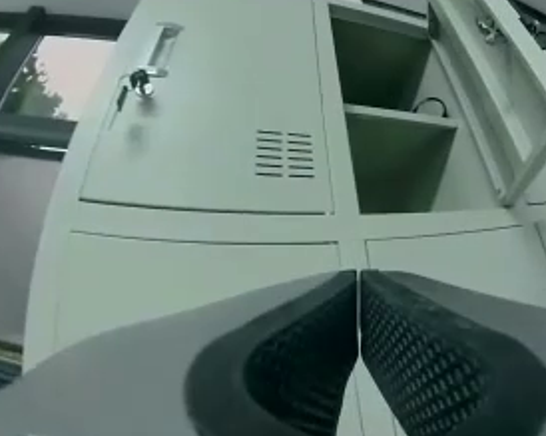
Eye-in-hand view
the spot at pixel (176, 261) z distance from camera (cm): 30.5
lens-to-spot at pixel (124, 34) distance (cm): 38.7
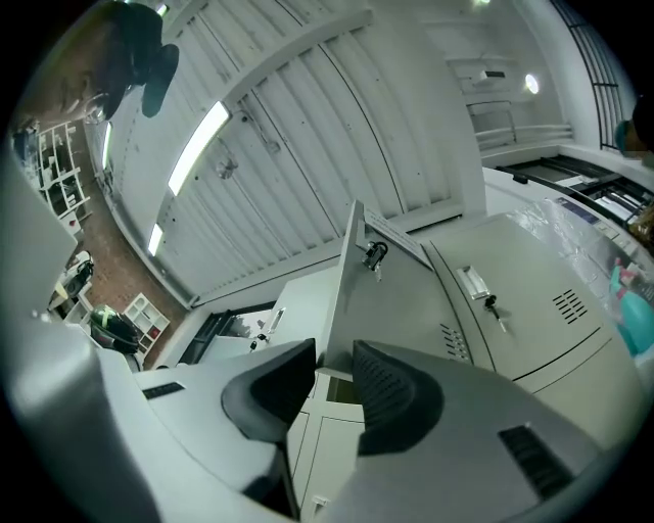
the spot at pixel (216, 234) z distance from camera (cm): 223.3
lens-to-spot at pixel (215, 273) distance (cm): 291.8
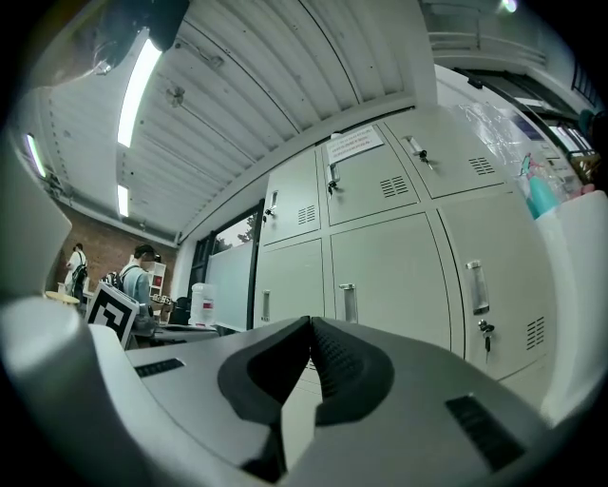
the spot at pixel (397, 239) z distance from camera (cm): 32.0
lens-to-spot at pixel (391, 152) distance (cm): 39.6
